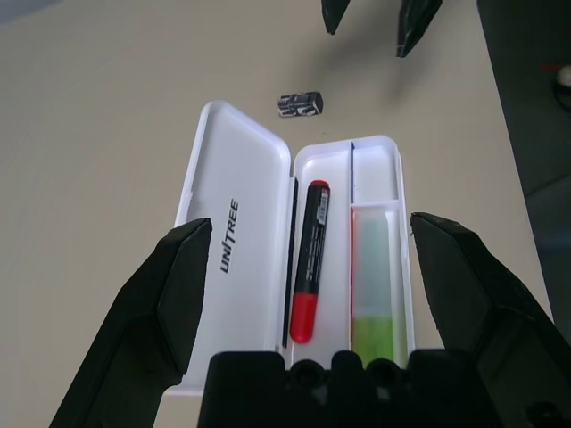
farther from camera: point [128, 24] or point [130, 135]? As for point [128, 24] and point [130, 135], the farther away is point [128, 24].
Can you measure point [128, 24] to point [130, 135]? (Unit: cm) The segment joining point [128, 24] and point [130, 135] has a length of 25.9 centimetres.
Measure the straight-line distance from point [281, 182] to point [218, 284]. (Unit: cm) The real-world distance between point [281, 182] and point [218, 284] is approximately 10.8 centimetres.
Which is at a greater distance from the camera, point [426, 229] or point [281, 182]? Of point [426, 229] and point [281, 182], the one farther from the camera is point [281, 182].
